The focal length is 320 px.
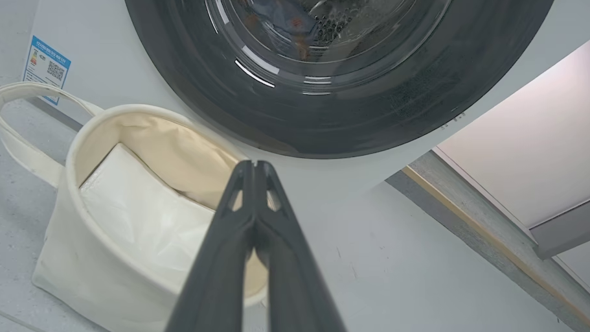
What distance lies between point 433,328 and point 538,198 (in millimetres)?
1266

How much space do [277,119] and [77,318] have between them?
0.395 metres

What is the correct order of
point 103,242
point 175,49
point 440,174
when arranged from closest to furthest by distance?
1. point 103,242
2. point 175,49
3. point 440,174

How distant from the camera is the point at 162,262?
489 mm

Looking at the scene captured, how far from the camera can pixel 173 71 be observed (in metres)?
0.426

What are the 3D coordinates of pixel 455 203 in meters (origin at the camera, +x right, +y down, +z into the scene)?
(0.677, 0.158, 1.441)

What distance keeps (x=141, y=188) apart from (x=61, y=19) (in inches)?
11.48

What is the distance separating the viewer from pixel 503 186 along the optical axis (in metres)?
1.815

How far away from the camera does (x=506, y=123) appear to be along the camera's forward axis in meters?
1.563

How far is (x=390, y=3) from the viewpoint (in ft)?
1.357

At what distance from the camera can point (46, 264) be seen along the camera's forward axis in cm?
36.6

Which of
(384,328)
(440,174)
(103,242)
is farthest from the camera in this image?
(440,174)

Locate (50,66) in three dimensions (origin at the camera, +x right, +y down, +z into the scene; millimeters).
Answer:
(-414, -167, 485)

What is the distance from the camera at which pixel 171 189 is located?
1.851 ft

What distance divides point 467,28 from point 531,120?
1453 millimetres

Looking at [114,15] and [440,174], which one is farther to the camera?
[440,174]

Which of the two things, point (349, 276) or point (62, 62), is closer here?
point (62, 62)

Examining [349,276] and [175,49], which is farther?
[349,276]

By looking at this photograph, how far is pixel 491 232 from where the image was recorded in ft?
4.982

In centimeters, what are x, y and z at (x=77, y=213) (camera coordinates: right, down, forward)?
(-21.1, 4.7, 29.4)

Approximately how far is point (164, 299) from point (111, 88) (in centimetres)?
36.3

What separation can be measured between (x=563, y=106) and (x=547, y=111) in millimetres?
61

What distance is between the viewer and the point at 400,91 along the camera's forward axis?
43.7 centimetres
